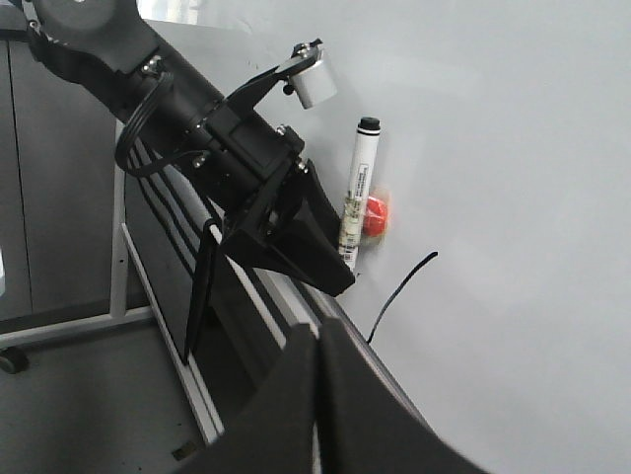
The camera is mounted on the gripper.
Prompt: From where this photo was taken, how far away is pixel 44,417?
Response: About 1.161 m.

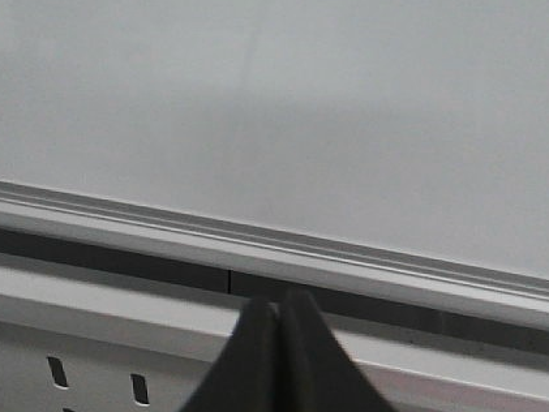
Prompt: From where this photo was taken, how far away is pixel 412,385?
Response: About 0.283 m.

